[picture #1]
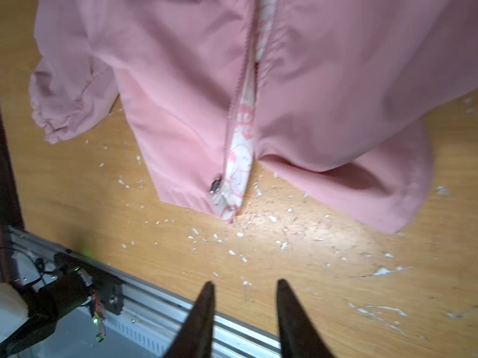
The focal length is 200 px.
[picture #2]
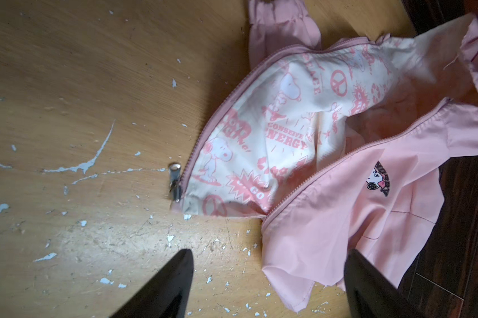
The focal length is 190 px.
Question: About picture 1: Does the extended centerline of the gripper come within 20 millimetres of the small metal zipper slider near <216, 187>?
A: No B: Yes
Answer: A: No

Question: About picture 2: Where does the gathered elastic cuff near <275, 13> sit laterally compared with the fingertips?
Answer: 13 millimetres right

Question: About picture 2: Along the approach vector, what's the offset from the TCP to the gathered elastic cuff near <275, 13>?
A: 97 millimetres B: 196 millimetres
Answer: B: 196 millimetres

